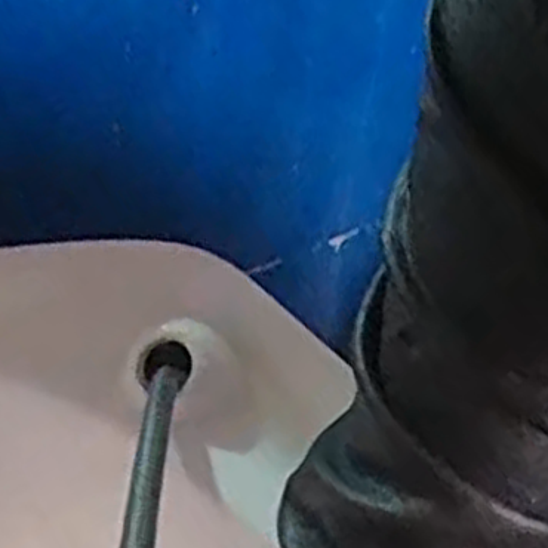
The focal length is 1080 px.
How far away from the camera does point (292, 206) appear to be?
2.941 feet

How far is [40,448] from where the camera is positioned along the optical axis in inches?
23.50

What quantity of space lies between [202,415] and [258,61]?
33.7cm

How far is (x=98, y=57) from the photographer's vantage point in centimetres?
70.3

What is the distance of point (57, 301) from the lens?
60.2 cm

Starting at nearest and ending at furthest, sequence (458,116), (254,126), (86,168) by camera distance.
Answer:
(458,116) → (86,168) → (254,126)

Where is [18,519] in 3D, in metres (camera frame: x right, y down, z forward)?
(-0.134, 0.128, 0.591)

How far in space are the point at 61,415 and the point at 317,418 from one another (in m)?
0.143

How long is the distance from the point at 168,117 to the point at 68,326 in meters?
0.222

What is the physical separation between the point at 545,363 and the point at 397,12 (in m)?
0.667

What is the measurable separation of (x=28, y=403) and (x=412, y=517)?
374 mm

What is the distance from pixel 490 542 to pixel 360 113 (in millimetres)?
669

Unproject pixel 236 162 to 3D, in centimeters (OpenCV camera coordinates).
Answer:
(-2.9, -8.7, 83.9)

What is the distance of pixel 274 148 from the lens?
0.856 m

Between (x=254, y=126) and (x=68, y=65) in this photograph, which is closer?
(x=68, y=65)

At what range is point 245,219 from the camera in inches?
34.38

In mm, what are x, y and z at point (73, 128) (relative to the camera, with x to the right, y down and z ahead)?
(-136, -99, 727)

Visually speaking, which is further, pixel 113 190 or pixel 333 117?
pixel 333 117

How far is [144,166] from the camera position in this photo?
2.566 feet

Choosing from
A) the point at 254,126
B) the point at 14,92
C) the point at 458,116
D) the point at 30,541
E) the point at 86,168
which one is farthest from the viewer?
the point at 254,126

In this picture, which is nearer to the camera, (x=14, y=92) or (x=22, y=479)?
(x=22, y=479)

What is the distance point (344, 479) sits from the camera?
275 mm

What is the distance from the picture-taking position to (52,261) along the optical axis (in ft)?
1.989
